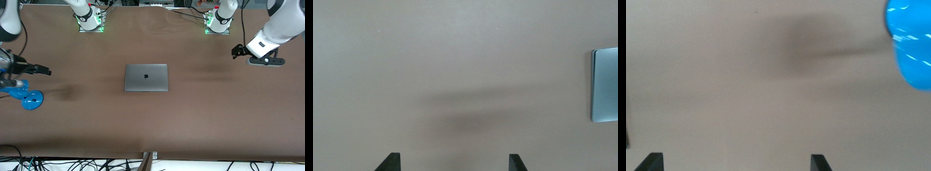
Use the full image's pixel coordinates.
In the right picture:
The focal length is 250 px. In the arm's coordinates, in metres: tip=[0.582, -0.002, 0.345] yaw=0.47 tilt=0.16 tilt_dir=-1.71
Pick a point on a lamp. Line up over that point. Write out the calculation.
Lamp: pixel (928, 28)
Spot straight below the gripper: (764, 55)
Offset right in the image ≈ 0.170 m
Offset up in the image ≈ 0.075 m
Image right, in the arm's axes = (cos(yaw), sin(yaw)) = (cos(0.47), sin(0.47)) = (0.892, 0.453)
Image up, in the arm's axes = (-sin(yaw), cos(yaw)) = (-0.453, 0.892)
Move = offset right × image right + offset up × image up = 0.170 × (0.892, 0.453) + 0.075 × (-0.453, 0.892) = (0.118, 0.144) m
Target = tip + move = (0.582, -0.002) + (0.118, 0.144) = (0.700, 0.142) m
Length of the move = √(0.118² + 0.144²) = 0.186 m
Lined up before the move (within 0.02 m)? 0.186 ≥ 0.02, so no
